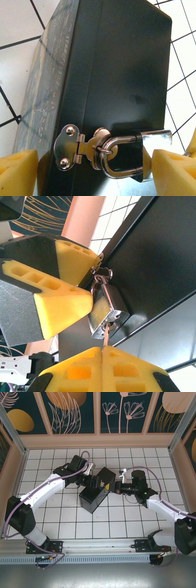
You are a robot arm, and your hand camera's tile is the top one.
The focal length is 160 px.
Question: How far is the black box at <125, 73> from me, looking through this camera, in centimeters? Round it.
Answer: ~12 cm

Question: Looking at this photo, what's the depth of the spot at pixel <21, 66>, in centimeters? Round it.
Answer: ~24 cm

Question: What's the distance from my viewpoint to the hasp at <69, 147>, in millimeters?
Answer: ~92 mm

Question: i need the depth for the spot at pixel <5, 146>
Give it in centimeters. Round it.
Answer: ~22 cm

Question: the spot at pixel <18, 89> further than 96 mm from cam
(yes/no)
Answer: yes

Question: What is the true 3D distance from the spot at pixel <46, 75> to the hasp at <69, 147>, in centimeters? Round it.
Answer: ~8 cm

